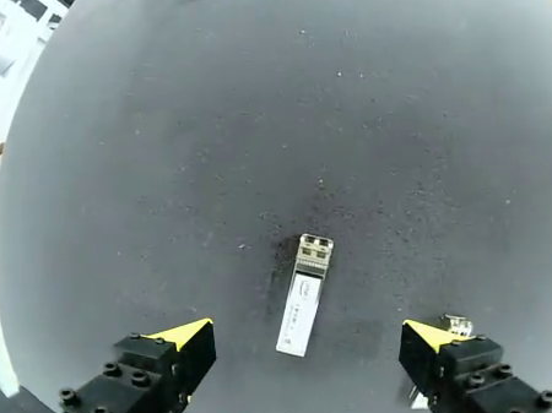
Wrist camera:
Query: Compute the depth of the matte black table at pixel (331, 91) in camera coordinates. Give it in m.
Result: 0.119 metres
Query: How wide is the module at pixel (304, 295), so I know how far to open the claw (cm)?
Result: 1.4 centimetres
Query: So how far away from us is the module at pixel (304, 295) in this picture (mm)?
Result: 113 millimetres
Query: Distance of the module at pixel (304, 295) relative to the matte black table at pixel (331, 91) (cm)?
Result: 10.2 centimetres
